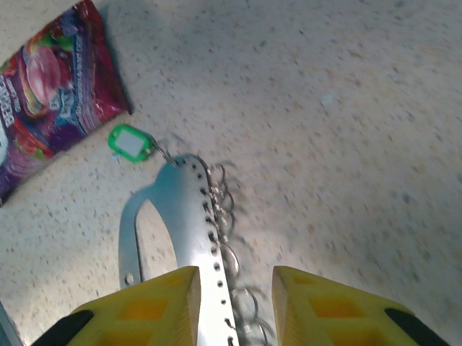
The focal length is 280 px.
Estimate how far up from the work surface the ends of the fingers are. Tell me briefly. The tool tip's height over the work surface is 78 mm.
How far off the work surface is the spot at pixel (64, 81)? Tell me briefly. Relative to the work surface, the height of the spot at pixel (64, 81) is 25 mm.
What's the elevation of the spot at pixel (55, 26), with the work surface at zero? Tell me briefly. Measured up from the work surface, the spot at pixel (55, 26) is at 29 mm.
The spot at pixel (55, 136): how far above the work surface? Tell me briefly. Measured up from the work surface, the spot at pixel (55, 136) is at 21 mm.
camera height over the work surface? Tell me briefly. The lens's height over the work surface is 170 mm.
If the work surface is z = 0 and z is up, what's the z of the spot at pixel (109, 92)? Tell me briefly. The spot at pixel (109, 92) is 15 mm above the work surface.
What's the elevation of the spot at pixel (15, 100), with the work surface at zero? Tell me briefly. Measured up from the work surface, the spot at pixel (15, 100) is at 29 mm.
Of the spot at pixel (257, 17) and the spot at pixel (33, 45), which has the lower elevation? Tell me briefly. The one that's lower is the spot at pixel (257, 17).
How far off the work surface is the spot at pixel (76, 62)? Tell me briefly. Measured up from the work surface, the spot at pixel (76, 62) is at 26 mm.
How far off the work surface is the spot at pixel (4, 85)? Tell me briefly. The spot at pixel (4, 85) is 32 mm above the work surface.
